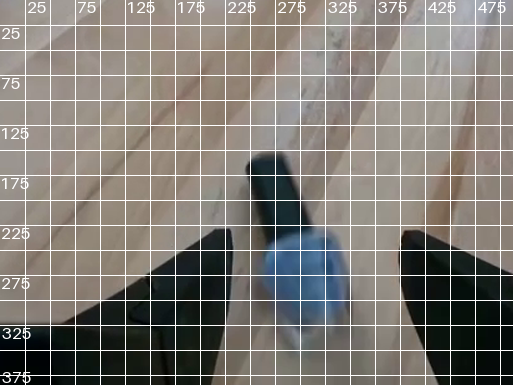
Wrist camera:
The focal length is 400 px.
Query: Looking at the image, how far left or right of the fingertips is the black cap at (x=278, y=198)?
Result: Centering the tool tip on the black cap at (x=278, y=198) calls for a sideways translation of 0.9 centimeters to the left.
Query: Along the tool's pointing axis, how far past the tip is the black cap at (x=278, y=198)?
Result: Along the tool axis, the black cap at (x=278, y=198) sits beyond the tool tip by 2.6 centimeters.
